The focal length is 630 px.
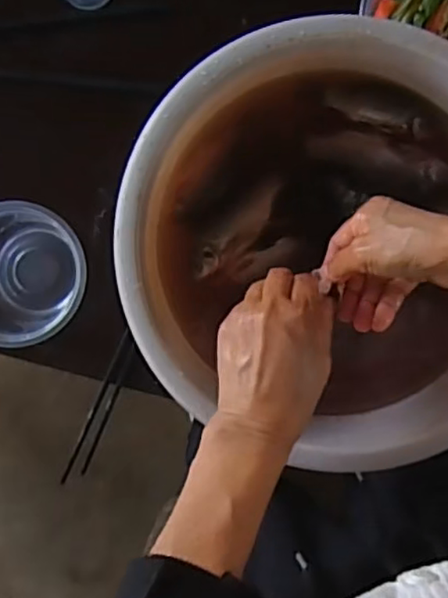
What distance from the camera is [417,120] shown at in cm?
48.7

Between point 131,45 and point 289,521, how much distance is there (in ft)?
1.454

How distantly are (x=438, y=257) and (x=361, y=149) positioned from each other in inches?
5.91

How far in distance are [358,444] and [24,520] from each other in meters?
1.020

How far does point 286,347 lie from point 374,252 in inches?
3.28

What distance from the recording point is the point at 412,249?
1.247 feet

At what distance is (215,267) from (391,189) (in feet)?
0.505

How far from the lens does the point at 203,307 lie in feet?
1.647

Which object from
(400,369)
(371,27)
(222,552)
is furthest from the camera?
(400,369)

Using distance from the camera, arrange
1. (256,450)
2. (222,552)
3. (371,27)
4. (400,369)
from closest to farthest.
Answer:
(222,552), (256,450), (371,27), (400,369)

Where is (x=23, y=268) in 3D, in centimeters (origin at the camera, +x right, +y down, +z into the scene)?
(-18.3, -3.0, 58.1)

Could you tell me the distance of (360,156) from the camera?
0.488 metres

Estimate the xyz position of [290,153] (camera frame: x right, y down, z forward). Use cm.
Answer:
(5.3, -11.7, 48.8)

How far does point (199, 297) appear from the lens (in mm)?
500

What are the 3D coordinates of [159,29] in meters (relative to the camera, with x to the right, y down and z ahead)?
(-0.063, -0.261, 0.584)

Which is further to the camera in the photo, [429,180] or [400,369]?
[400,369]

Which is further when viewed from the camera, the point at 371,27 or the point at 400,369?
the point at 400,369

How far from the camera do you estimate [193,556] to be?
1.072 feet

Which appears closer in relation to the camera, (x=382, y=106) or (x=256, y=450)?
(x=256, y=450)

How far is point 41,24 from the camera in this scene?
55.7 cm

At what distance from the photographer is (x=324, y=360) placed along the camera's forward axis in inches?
16.32

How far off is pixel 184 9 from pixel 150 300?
306 mm

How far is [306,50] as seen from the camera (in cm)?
43.4
